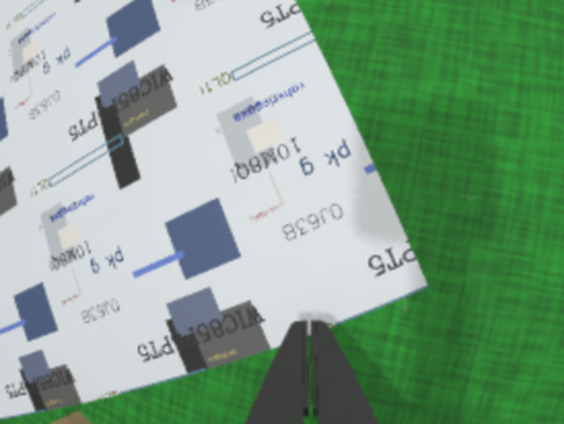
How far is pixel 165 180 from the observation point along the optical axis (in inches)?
6.09

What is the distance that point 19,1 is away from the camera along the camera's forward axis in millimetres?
184

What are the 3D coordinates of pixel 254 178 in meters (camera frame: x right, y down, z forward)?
(-0.009, -0.011, 0.145)

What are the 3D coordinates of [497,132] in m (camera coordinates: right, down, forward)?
(0.065, -0.023, 0.124)

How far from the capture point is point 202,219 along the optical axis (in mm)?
150

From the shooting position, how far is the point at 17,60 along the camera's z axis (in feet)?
0.594

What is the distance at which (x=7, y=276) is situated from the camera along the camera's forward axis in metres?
0.178

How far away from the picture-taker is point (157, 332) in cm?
15.4

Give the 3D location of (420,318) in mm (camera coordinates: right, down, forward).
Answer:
(41, 33, 130)

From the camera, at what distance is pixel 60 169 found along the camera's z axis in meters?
0.169

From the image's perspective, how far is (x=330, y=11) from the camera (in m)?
0.140

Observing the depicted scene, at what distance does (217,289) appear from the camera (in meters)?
0.148
